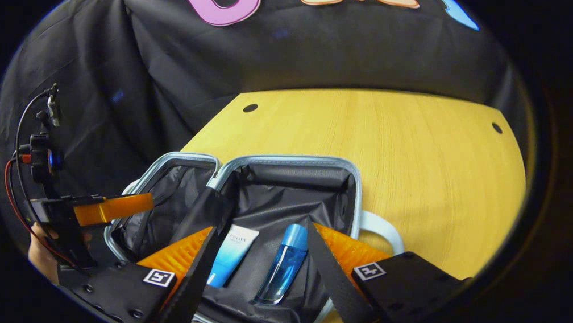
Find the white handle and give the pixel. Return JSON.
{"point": [382, 227]}
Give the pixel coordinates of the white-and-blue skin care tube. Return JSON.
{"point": [233, 257]}
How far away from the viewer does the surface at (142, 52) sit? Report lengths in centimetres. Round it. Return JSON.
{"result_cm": 52}
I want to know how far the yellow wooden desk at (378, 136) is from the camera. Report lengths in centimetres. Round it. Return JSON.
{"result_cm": 41}
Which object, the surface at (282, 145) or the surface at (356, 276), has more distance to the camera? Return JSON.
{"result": "surface at (282, 145)"}
